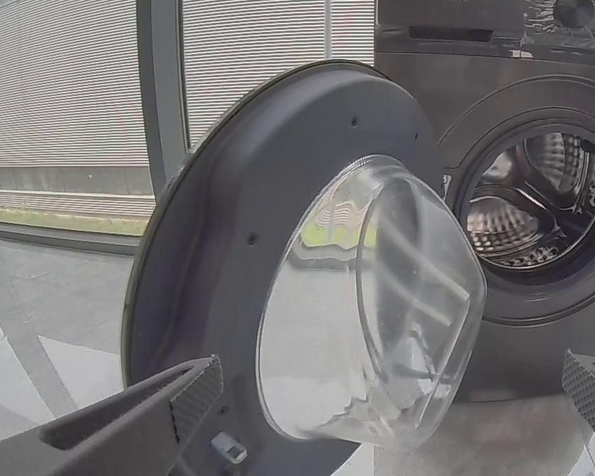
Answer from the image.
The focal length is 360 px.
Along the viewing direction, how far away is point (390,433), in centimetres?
27.6
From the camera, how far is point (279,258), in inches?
9.9
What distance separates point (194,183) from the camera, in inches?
8.4
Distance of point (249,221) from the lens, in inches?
8.8
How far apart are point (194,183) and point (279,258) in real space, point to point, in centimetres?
7.6
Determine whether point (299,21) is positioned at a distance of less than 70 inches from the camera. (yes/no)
Yes.
